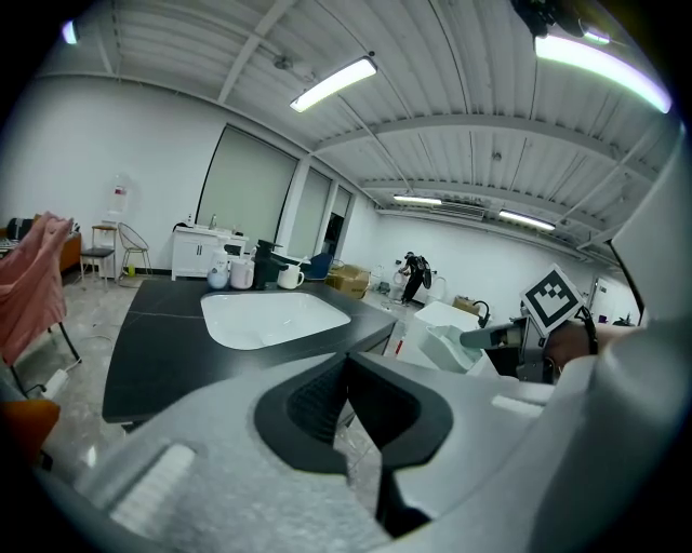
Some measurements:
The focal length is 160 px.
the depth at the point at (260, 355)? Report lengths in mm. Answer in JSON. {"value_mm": 262}
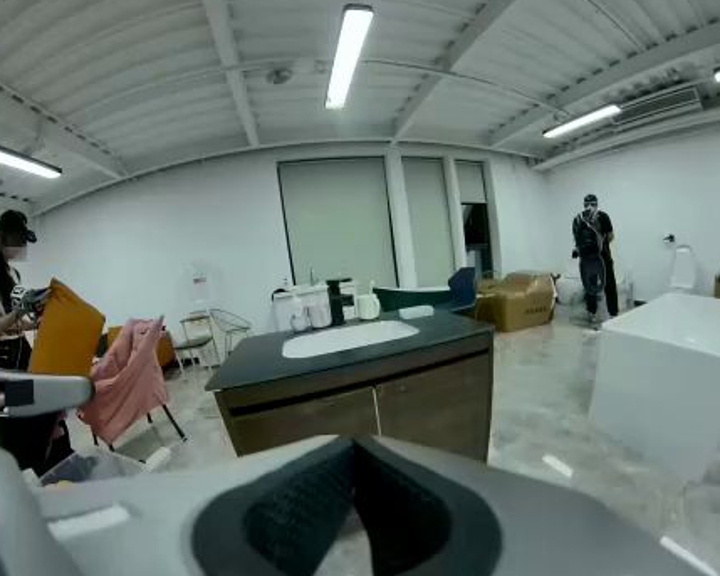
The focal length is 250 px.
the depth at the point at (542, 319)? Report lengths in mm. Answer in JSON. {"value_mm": 2819}
